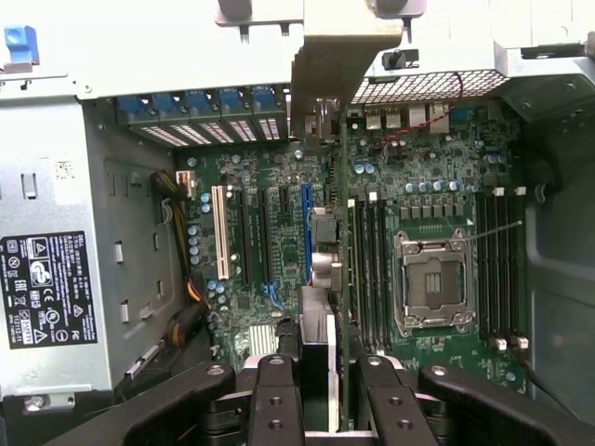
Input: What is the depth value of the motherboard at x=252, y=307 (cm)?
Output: 34.9 cm
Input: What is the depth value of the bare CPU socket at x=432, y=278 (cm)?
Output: 34.7 cm
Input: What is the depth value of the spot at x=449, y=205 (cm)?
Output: 34.3 cm
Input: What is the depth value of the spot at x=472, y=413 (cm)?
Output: 9.3 cm
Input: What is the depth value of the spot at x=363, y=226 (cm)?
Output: 34.4 cm
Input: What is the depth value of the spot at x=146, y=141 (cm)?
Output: 28.0 cm
